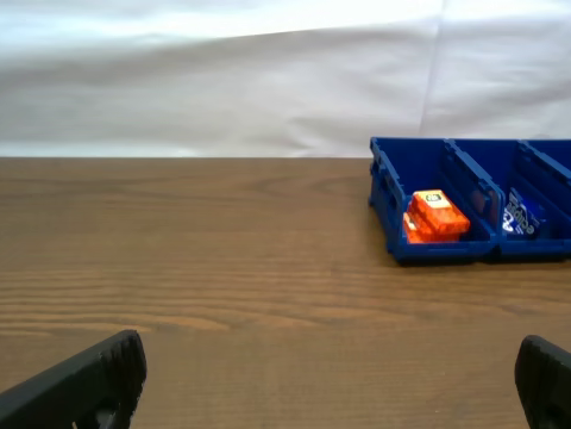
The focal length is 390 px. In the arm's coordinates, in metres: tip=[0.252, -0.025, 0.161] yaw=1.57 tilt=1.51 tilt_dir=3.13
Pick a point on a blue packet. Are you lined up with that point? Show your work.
Blue packet: at (525, 218)
Spot straight below the gripper: below the picture
Error right in the picture ≈ 0.211 m
Error up in the picture ≈ 0.309 m
Picture right, in the arm's axes = (cos(yaw), sin(yaw)) = (cos(1.57), sin(1.57)) = (0.001, 1.000)
Picture up, in the arm's axes = (-sin(yaw), cos(yaw)) = (-1.000, 0.001)
Move = error right * picture right + error up * picture up = 0.211 * (0.001, 1.000) + 0.309 * (-1.000, 0.001) = (-0.309, 0.211) m
Target = tip + move = (0.252, -0.025) + (-0.309, 0.211) = (-0.057, 0.186) m
Length of the move = sqrt((-0.309)^2 + 0.211^2) = 0.374 m
Lined up (within 0.02 m)? 0.374 >= 0.02, so no
